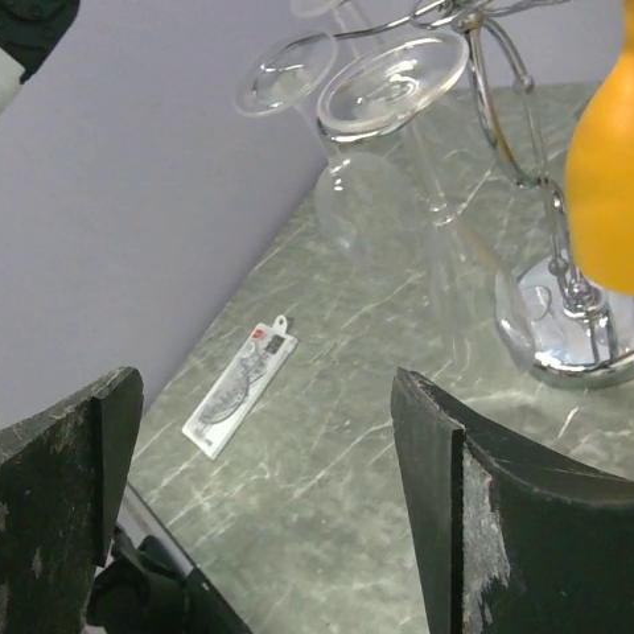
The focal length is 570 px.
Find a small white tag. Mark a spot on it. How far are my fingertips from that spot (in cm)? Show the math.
Where the fingertips would meet: at (265, 386), depth ≈ 14.9 cm
Small white tag: at (239, 388), depth ≈ 71.6 cm
Ahead = object depth − fingertip depth = 71.6 − 14.9 = 56.7 cm
Right of the fingertips ≈ -5.4 cm
Down from the fingertips ≈ 7.4 cm
Distance = √(ahead² + right² + down²) = √(56.7² + (-5.4)² + 7.4²) = 57.4 cm
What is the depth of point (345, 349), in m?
0.656
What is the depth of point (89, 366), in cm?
79.2
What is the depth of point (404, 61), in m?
0.258
